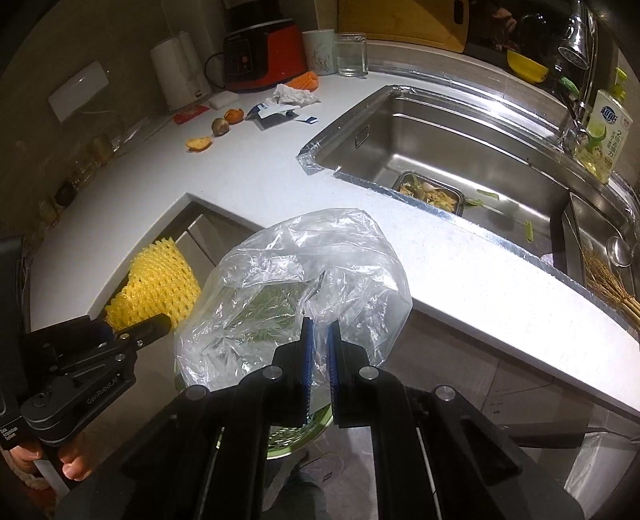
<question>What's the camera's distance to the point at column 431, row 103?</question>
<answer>42.8 cm</answer>
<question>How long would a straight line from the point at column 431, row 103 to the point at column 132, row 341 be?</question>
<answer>63.7 cm</answer>
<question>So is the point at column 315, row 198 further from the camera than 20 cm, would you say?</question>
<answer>yes</answer>
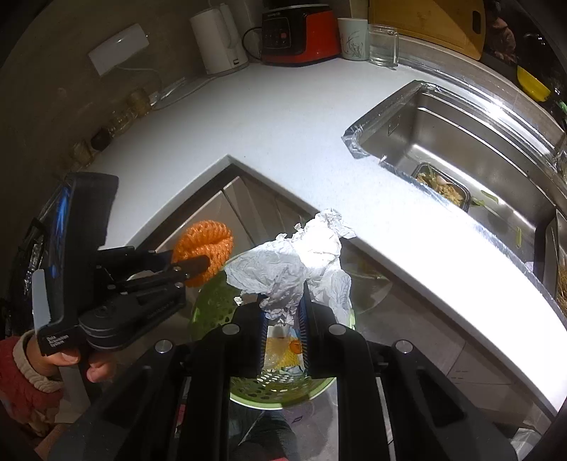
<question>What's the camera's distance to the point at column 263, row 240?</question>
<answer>49.4 cm</answer>
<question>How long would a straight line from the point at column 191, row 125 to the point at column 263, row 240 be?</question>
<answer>29.6 cm</answer>
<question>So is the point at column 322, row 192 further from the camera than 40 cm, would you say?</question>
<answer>no</answer>
